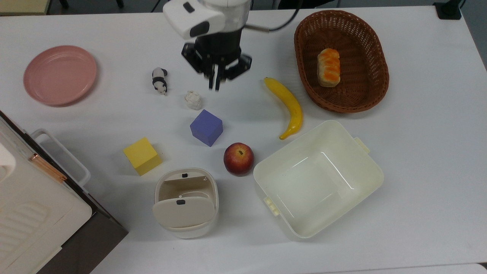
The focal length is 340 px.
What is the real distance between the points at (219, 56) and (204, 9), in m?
0.128
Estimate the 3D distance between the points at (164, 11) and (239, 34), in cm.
12.3
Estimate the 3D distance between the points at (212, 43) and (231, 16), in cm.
6.7
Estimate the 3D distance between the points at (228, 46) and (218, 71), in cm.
8.2
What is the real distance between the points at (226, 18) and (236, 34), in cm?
4.9
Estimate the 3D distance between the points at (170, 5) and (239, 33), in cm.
11.8
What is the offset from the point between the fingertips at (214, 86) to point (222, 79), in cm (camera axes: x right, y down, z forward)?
2.0, -0.8, -4.2
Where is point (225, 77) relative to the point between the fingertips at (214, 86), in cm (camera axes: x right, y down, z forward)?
2.6, -1.2, -4.0
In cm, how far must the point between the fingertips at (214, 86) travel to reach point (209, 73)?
5.2
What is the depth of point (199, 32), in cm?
49.4
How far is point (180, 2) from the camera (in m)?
0.491
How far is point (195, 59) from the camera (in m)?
0.629
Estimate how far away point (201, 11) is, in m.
0.481
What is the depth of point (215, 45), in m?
0.547
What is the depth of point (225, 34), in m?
0.530
